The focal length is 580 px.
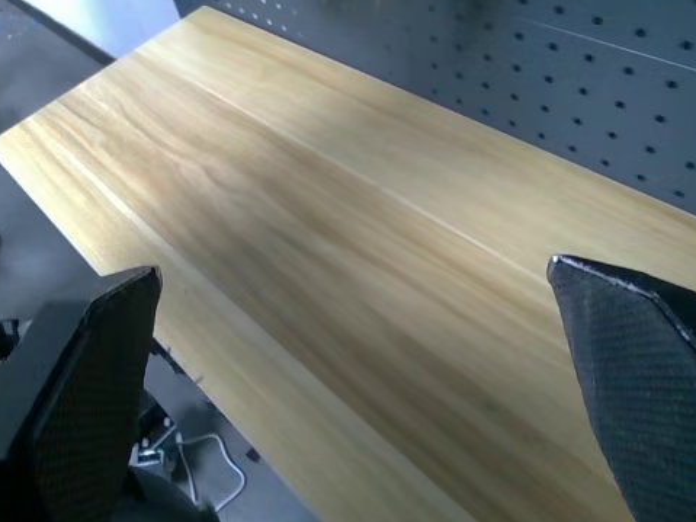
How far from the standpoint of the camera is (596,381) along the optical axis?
0.092 metres

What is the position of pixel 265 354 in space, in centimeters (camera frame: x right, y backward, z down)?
(-5.3, -36.5, 6.0)

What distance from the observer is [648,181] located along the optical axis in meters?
0.418

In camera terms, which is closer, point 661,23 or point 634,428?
point 634,428

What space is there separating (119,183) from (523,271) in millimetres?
346

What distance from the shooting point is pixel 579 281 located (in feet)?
0.317

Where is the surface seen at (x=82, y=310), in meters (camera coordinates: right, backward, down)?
(-0.036, -0.074, 0.007)

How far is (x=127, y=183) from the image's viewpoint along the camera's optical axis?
19.33 inches

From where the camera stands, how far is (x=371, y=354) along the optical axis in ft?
1.158

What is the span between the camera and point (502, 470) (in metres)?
0.299

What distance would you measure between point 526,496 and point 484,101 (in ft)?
1.032

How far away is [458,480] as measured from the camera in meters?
0.299

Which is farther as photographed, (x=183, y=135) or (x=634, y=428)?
(x=183, y=135)

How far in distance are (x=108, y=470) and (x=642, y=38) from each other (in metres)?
0.376

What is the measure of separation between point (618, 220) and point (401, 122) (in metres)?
0.185

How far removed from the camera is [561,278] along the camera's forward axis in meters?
0.104

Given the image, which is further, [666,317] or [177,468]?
[177,468]

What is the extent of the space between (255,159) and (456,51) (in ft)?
0.619

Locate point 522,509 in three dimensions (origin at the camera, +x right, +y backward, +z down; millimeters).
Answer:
(85, -287, 121)

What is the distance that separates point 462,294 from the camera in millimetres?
368

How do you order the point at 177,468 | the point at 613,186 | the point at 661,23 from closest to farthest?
the point at 661,23
the point at 613,186
the point at 177,468

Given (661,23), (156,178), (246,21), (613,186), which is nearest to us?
(661,23)

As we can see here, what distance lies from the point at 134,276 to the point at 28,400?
3.2 centimetres
